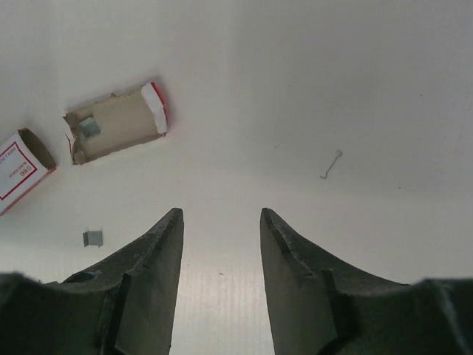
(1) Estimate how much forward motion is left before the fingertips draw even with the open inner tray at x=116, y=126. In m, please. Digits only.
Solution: 0.090
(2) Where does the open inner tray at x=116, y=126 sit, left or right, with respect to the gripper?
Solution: left
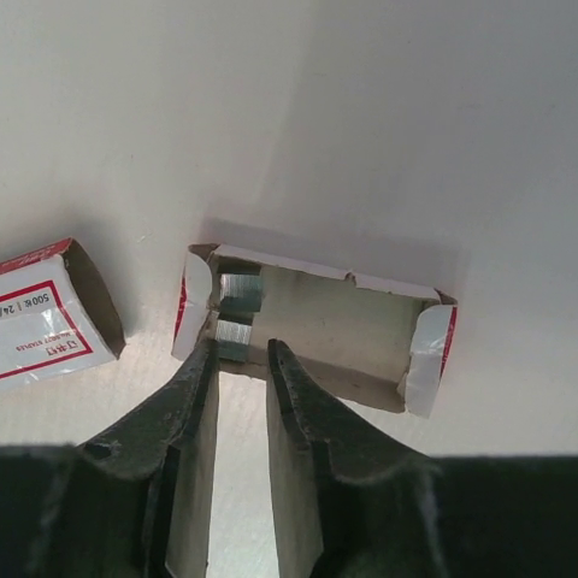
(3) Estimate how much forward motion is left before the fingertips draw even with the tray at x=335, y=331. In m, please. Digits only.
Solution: 0.009
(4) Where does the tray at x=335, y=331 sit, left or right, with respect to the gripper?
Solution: right
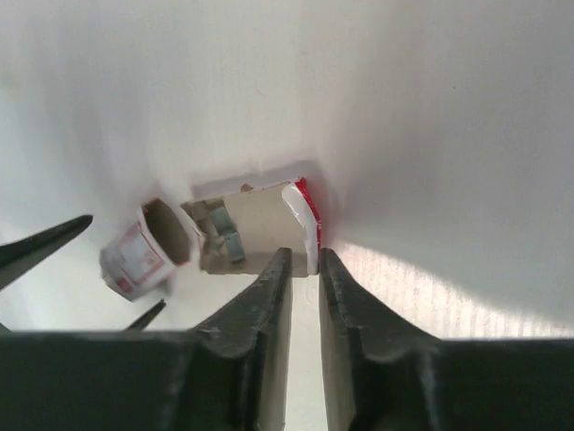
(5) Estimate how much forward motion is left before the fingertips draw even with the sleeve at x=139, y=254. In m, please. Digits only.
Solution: 0.039
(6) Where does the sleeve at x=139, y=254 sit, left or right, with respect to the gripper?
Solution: left
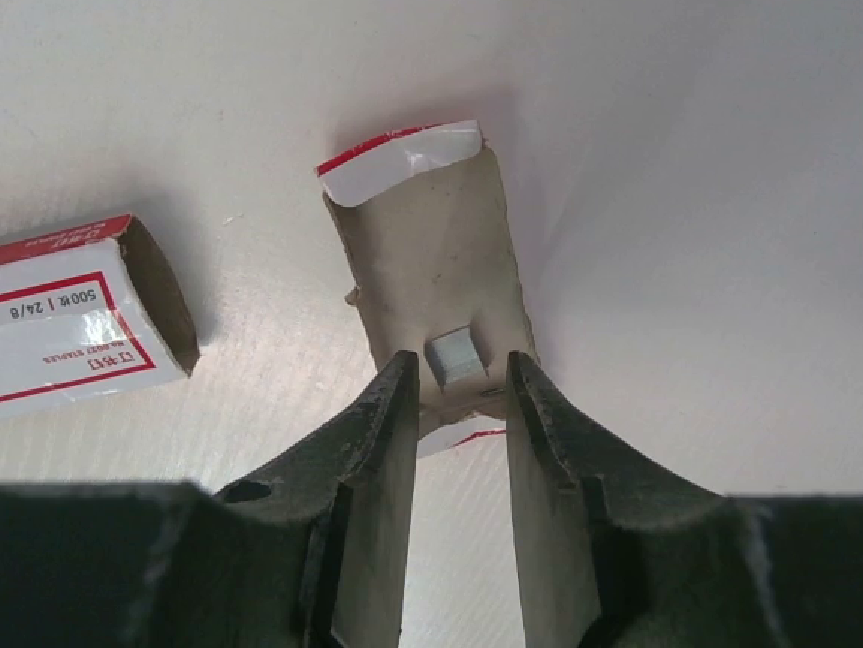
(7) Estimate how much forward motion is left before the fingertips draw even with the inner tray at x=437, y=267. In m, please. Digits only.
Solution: 0.017
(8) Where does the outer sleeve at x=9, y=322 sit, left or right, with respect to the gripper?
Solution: left
